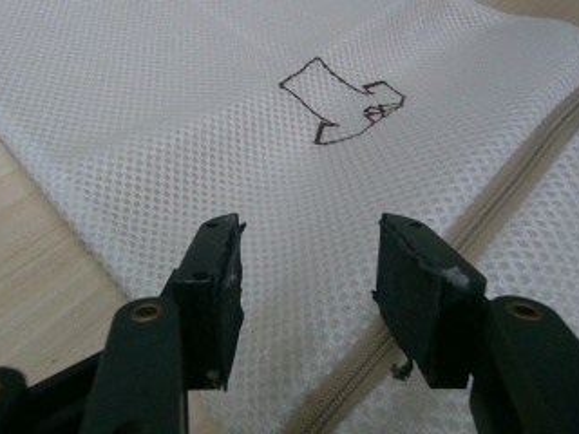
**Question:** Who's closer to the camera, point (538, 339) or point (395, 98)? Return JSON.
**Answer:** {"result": "point (538, 339)"}

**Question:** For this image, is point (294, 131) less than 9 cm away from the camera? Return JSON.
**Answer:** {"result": false}

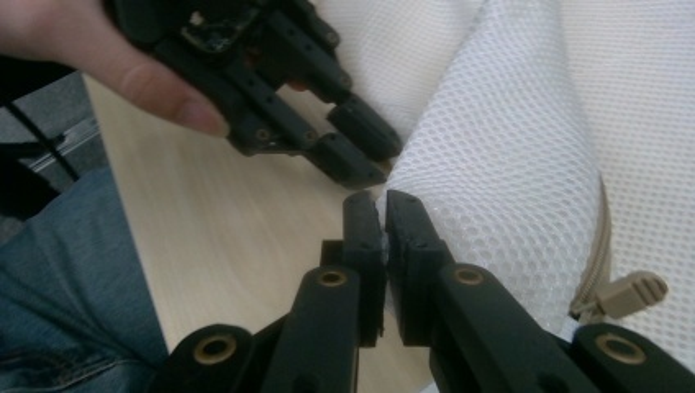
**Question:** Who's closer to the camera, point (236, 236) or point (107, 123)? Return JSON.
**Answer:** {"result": "point (236, 236)"}

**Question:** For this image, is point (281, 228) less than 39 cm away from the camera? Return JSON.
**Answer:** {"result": true}

